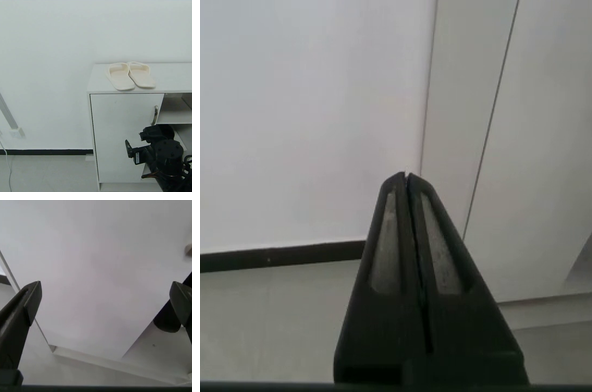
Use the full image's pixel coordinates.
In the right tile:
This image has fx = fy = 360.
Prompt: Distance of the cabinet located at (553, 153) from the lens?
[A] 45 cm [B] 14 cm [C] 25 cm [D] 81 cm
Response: [A]

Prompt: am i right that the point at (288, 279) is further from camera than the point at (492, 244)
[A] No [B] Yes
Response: [B]

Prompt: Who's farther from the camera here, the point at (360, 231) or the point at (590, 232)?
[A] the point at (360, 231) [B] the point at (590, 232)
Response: [A]

